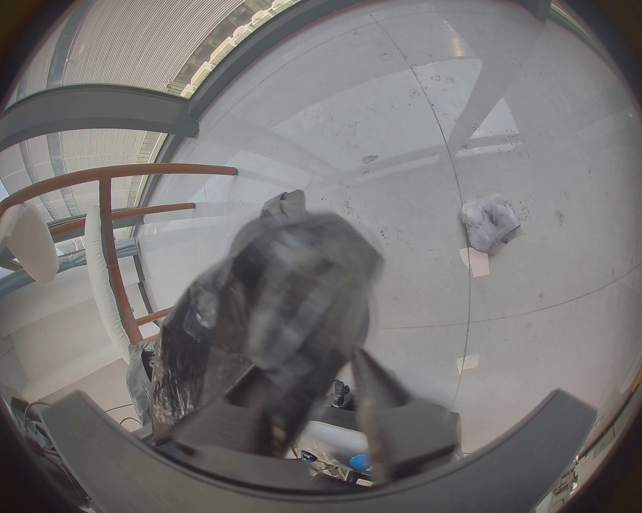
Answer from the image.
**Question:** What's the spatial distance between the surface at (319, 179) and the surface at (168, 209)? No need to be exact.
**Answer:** 0.63 m

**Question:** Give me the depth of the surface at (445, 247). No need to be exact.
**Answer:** 0.31 m

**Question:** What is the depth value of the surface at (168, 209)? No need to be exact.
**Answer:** 0.54 m

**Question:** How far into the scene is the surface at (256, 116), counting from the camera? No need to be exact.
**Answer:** 0.43 m

